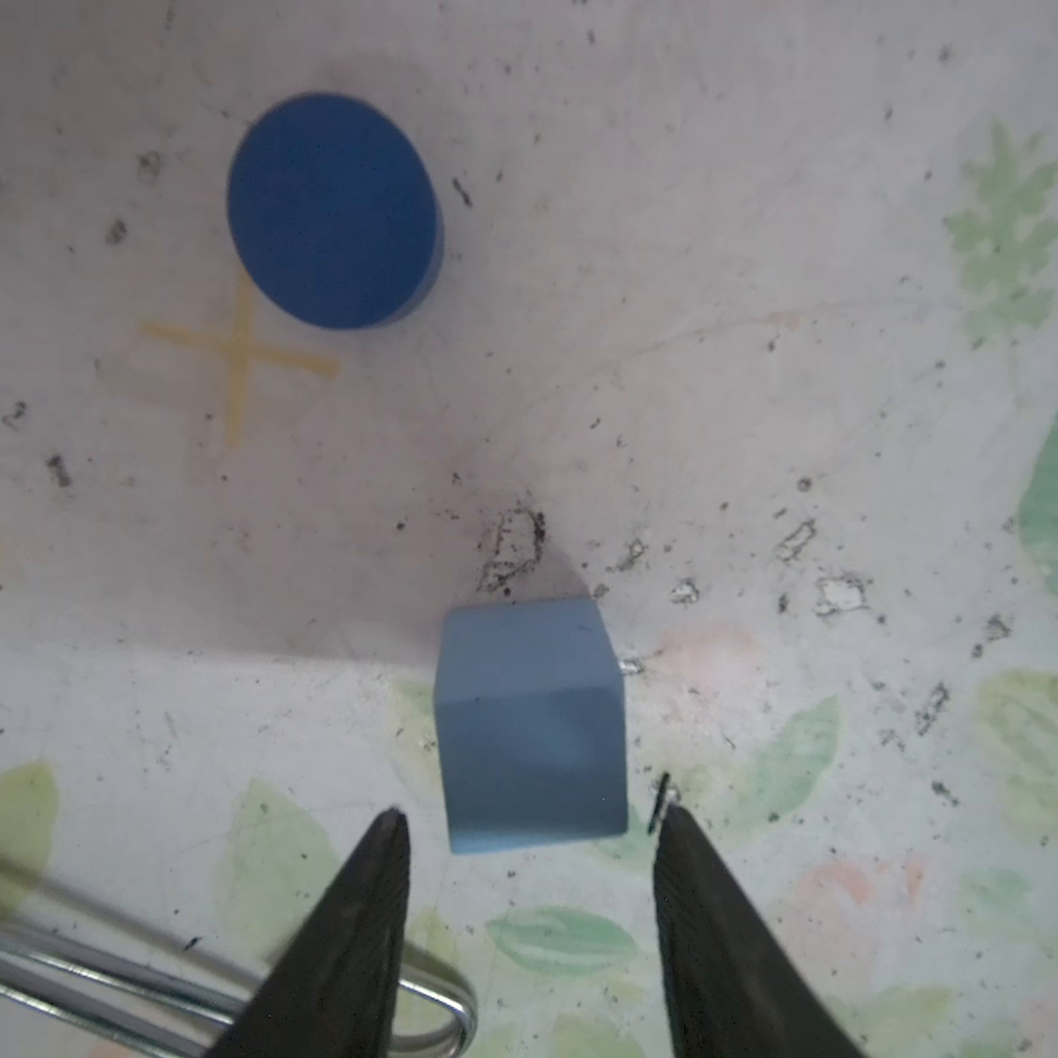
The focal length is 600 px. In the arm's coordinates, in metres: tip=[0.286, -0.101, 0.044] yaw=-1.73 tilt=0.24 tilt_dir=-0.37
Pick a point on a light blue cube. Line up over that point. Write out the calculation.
Light blue cube: at (531, 724)
Where the gripper would land: (528, 827)
Gap right in the image: about 0.000 m
Gap up in the image: about 0.018 m
Image right, in the arm's axes = (cos(yaw), sin(yaw)) = (cos(-1.73), sin(-1.73)) = (-0.159, -0.987)
Image up, in the arm's axes = (-sin(yaw), cos(yaw)) = (0.987, -0.159)
Move = gap right * image right + gap up * image up = 0.000 * (-0.159, -0.987) + 0.018 * (0.987, -0.159) = (0.018, -0.003) m
Goal = tip + move = (0.286, -0.101) + (0.018, -0.003) = (0.304, -0.104) m
Length of the move = sqrt(0.018^2 + (-0.003)^2) = 0.018 m
Lined up before the move (within 0.02 m)? 0.018 < 0.02, so yes
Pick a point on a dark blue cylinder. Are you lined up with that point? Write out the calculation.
Dark blue cylinder: at (332, 210)
Where the gripper would land: (528, 827)
Gap right in the image: about -0.028 m
Gap up in the image: about 0.091 m
Image right, in the arm's axes = (cos(yaw), sin(yaw)) = (cos(-1.73), sin(-1.73)) = (-0.159, -0.987)
Image up, in the arm's axes = (-sin(yaw), cos(yaw)) = (0.987, -0.159)
Move = gap right * image right + gap up * image up = -0.028 * (-0.159, -0.987) + 0.091 * (0.987, -0.159) = (0.094, 0.013) m
Goal = tip + move = (0.286, -0.101) + (0.094, 0.013) = (0.380, -0.088) m
Length of the move = sqrt(0.094^2 + 0.013^2) = 0.095 m
Lined up (within 0.02 m)? 0.095 >= 0.02, so no
